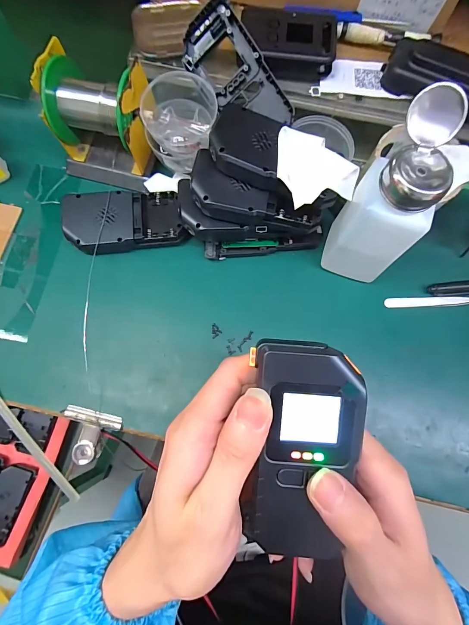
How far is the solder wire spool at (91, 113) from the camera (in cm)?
30.3
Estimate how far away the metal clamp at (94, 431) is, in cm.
28.1
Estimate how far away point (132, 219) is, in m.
0.304
